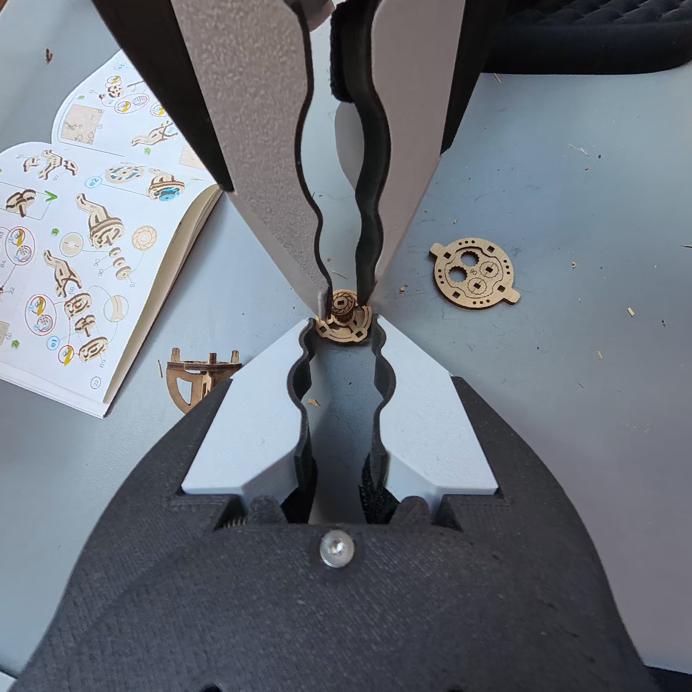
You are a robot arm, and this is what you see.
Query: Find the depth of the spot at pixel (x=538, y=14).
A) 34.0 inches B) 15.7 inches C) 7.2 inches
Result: C) 7.2 inches
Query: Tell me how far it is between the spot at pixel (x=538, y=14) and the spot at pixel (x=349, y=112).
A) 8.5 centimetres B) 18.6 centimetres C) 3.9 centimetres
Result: B) 18.6 centimetres
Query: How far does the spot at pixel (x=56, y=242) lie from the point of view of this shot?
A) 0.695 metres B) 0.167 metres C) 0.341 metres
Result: B) 0.167 metres
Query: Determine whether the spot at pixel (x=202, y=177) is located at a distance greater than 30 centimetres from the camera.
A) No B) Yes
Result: A) No
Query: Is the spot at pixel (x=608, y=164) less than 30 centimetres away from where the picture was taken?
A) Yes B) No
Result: A) Yes
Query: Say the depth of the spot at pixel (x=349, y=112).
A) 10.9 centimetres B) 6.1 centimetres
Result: A) 10.9 centimetres
